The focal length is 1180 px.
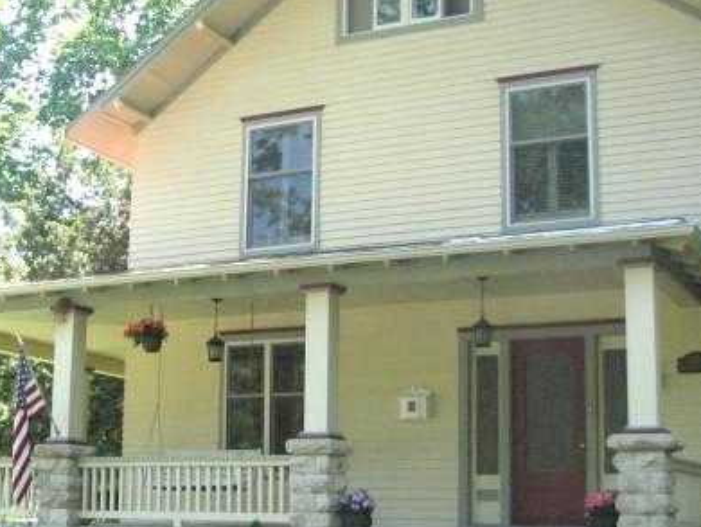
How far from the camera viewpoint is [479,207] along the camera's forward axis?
13.4 meters

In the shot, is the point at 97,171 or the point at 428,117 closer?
the point at 428,117

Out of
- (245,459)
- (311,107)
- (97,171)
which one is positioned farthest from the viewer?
(97,171)

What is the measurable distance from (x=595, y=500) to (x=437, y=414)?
3000 millimetres

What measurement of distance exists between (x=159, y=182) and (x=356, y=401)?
4.01m

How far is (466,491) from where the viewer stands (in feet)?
43.1

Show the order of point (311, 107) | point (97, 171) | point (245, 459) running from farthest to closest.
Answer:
1. point (97, 171)
2. point (311, 107)
3. point (245, 459)

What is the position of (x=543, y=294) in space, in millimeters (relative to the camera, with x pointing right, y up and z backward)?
(2111, -337, -13045)

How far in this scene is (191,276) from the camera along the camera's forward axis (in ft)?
39.2

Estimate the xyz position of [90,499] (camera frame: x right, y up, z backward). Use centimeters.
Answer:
(-281, -255, -1262)

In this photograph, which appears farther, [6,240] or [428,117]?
[6,240]

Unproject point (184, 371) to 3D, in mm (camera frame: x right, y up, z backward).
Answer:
(-2112, -1369, -14914)

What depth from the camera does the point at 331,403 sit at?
1148cm

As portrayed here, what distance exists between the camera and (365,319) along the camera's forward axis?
14.0 metres

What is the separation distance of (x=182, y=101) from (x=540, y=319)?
5600mm

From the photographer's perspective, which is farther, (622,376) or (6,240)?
(6,240)

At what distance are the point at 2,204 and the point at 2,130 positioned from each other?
289 centimetres

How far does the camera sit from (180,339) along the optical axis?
15.0 metres

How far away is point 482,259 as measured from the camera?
1095 centimetres

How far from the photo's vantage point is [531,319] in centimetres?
1318

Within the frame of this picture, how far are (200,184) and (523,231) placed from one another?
4373 millimetres

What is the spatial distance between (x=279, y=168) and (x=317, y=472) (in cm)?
465

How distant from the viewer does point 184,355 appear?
14954mm
